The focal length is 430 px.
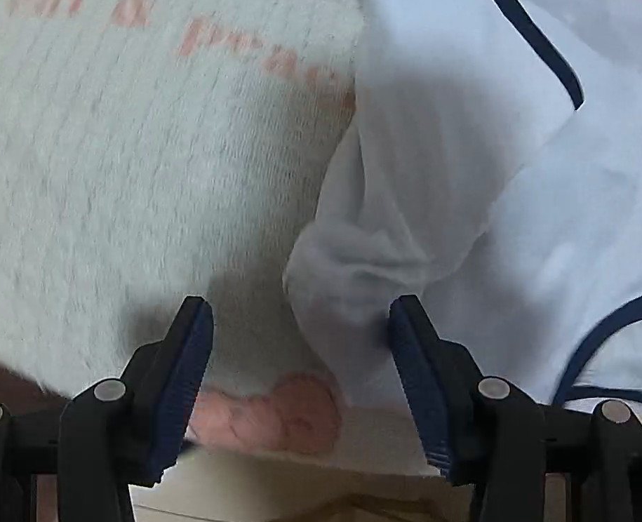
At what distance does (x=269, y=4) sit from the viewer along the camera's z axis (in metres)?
0.156

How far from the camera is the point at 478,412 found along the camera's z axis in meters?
0.077

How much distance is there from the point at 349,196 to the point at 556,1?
0.204 m

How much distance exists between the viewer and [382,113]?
145 mm

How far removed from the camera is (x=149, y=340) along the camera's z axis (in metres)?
0.131

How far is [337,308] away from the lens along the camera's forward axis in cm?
12.9

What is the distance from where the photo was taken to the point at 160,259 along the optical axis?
13.5 centimetres

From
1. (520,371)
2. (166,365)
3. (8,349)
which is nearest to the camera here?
(166,365)

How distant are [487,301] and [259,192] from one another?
0.297ft

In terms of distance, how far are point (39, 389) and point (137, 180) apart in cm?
8.2

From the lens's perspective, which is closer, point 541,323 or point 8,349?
point 8,349

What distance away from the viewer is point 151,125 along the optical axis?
0.139 metres

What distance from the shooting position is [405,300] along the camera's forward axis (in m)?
0.113

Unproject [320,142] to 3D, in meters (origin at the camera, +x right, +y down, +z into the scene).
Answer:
(0.000, -0.043, 0.152)

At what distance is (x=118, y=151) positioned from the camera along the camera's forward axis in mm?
135

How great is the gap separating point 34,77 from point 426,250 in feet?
0.528

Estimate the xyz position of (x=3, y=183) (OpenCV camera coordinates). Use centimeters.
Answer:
(-11.6, -2.4, 12.4)

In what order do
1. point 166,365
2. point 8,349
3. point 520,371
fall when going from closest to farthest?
point 166,365
point 8,349
point 520,371

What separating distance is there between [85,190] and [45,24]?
0.266ft

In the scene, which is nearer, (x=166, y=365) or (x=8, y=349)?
(x=166, y=365)

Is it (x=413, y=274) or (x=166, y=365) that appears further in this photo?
(x=413, y=274)

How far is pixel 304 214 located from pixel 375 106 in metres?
0.046

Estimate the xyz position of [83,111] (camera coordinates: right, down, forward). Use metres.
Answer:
(-0.087, -0.052, 0.134)
